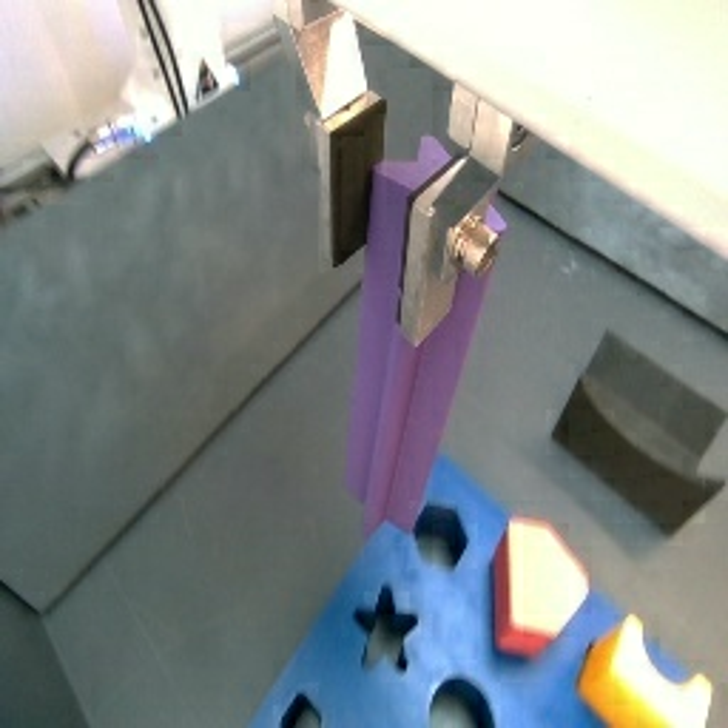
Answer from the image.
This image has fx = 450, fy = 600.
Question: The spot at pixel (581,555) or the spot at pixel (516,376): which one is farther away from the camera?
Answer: spot at pixel (516,376)

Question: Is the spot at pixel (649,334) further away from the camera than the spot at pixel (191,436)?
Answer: yep

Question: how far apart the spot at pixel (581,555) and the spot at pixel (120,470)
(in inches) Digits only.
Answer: 16.3

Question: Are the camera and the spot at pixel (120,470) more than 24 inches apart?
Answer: nope

